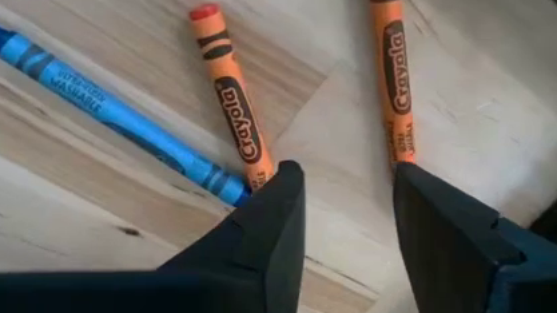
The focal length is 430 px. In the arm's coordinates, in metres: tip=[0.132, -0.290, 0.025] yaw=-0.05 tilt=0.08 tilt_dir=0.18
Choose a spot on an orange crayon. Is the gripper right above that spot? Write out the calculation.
Orange crayon: at (206, 16)
Where the gripper would land: (337, 126)
Gap right in the image: about -0.038 m
Gap up in the image: about 0.037 m
Image right, in the arm's axes = (cos(yaw), sin(yaw)) = (cos(-0.05), sin(-0.05)) = (0.999, -0.050)
Image up, in the arm's axes = (-sin(yaw), cos(yaw)) = (0.050, 0.999)
Move = gap right * image right + gap up * image up = -0.038 * (0.999, -0.050) + 0.037 * (0.050, 0.999) = (-0.036, 0.039) m
Target = tip + move = (0.132, -0.290) + (-0.036, 0.039) = (0.096, -0.251) m
Length of the move = sqrt((-0.036)^2 + 0.039^2) = 0.053 m
Lined up (within 0.02 m)? 0.053 >= 0.02, so no
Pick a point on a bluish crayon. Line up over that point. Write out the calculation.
Bluish crayon: at (34, 60)
Where the gripper would land: (337, 126)
Gap right in the image: about -0.085 m
Gap up in the image: about 0.027 m
Image right, in the arm's axes = (cos(yaw), sin(yaw)) = (cos(-0.05), sin(-0.05)) = (0.999, -0.050)
Image up, in the arm's axes = (-sin(yaw), cos(yaw)) = (0.050, 0.999)
Move = gap right * image right + gap up * image up = -0.085 * (0.999, -0.050) + 0.027 * (0.050, 0.999) = (-0.084, 0.031) m
Target = tip + move = (0.132, -0.290) + (-0.084, 0.031) = (0.048, -0.259) m
Length of the move = sqrt((-0.084)^2 + 0.031^2) = 0.090 m
Lined up before the move (within 0.02 m)? 0.090 >= 0.02, so no
